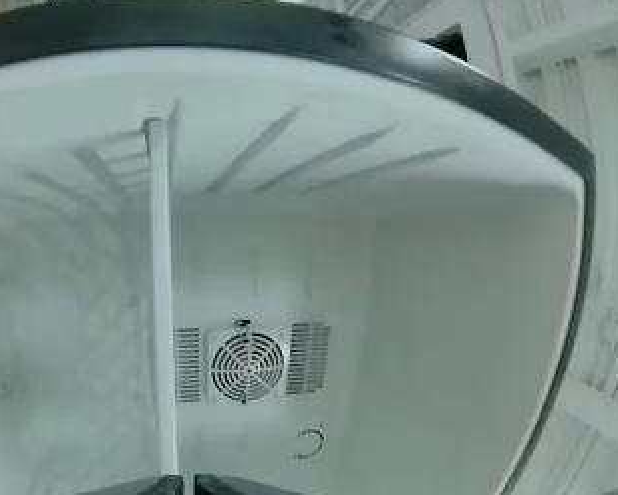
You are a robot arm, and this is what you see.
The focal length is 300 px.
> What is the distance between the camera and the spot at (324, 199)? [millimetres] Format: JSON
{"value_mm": 269}
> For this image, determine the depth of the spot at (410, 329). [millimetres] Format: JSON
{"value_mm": 307}
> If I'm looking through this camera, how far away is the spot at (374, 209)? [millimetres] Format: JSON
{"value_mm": 305}
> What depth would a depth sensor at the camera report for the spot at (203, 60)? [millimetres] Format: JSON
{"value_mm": 80}
